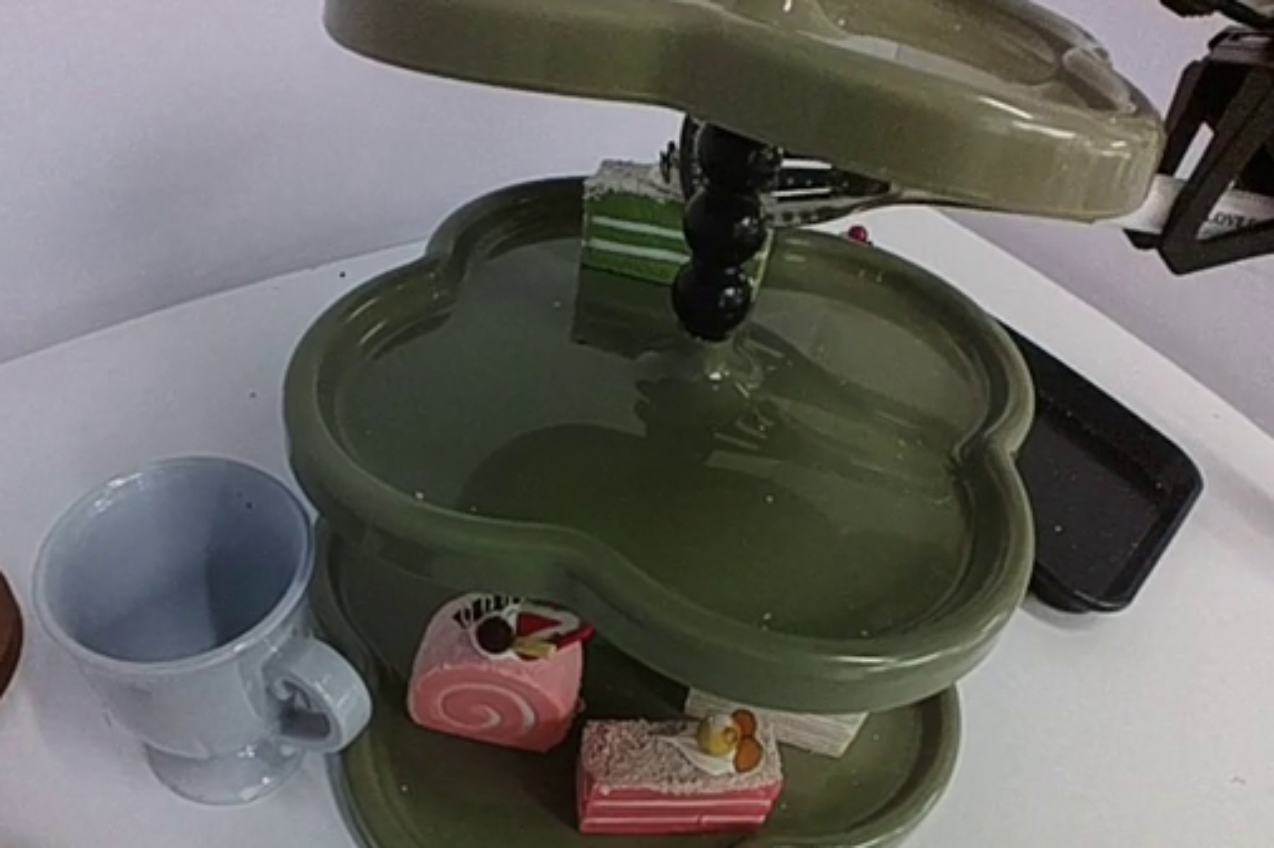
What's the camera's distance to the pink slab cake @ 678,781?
26.8 cm.
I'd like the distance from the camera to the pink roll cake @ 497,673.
27.5 cm.
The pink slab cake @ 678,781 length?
6.8 cm.
